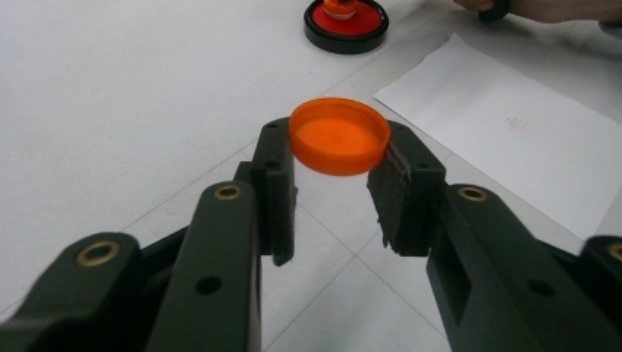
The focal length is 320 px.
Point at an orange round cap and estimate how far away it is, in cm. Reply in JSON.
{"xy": [339, 132], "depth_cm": 10.7}
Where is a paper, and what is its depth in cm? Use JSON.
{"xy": [539, 143], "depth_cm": 20.5}
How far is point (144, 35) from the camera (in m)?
0.26
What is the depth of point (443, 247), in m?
0.08
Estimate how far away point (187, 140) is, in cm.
19.7
